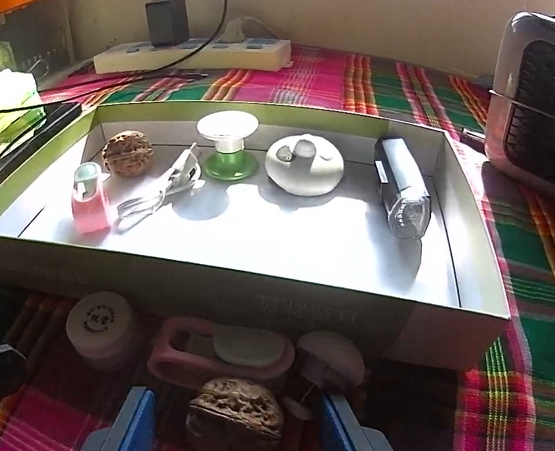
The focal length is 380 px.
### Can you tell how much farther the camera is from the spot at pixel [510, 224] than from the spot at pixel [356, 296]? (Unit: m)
0.099 m

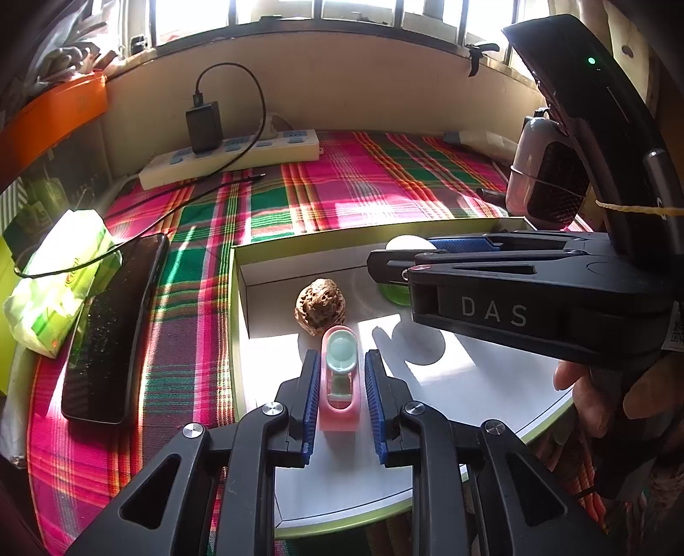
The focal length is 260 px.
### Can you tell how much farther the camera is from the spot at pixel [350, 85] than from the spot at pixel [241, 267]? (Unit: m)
0.195 m

